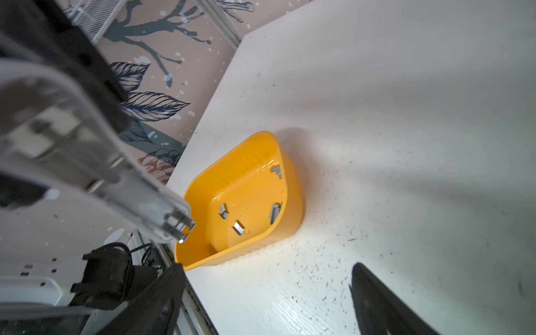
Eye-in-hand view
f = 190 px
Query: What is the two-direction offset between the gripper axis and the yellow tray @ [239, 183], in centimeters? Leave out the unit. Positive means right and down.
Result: -5.4, 11.8
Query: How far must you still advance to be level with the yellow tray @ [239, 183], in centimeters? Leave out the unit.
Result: 26.8
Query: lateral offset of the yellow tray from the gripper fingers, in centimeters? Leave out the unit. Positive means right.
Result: -5.4
